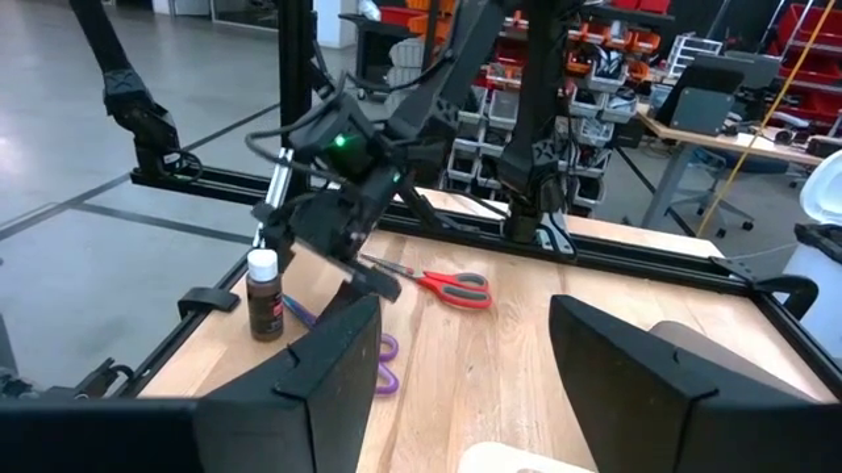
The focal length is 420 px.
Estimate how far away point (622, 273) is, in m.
0.659
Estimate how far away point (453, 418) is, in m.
0.398
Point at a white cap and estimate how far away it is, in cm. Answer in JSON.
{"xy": [261, 258], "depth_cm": 40.7}
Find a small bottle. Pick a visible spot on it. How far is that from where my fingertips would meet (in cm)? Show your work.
Where the fingertips would meet: at (464, 310), depth ≈ 10.9 cm
Small bottle: at (265, 294), depth ≈ 41.6 cm
Ahead = object depth - fingertip depth = 41.6 - 10.9 = 30.7 cm
Right of the fingertips ≈ -16.7 cm
Down from the fingertips ≈ 3.8 cm
Distance = sqrt(ahead^2 + right^2 + down^2) = sqrt(30.7^2 + (-16.7)^2 + 3.8^2) = 35.2 cm
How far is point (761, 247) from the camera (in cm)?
268.5
